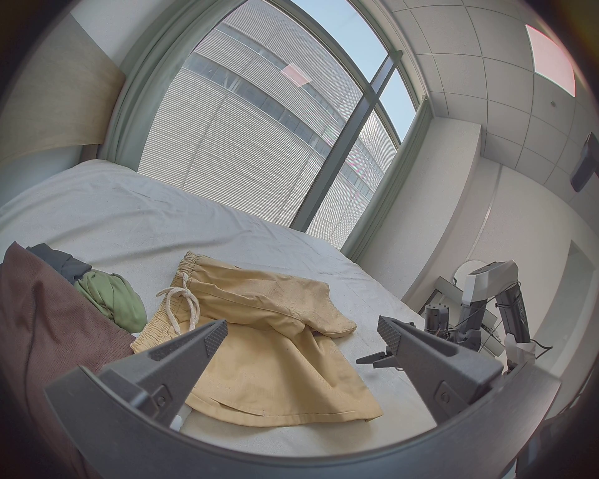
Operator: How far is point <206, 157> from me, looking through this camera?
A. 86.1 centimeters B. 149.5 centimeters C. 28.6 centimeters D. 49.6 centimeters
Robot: A
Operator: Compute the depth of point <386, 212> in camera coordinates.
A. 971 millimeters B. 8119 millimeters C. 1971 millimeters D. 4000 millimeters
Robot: C
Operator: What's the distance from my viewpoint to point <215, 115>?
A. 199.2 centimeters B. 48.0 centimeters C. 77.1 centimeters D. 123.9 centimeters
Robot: C
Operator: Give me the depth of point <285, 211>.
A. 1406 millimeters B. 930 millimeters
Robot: A
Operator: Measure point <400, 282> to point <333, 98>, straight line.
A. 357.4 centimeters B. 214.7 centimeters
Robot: B
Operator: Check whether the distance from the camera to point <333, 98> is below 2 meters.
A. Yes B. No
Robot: A
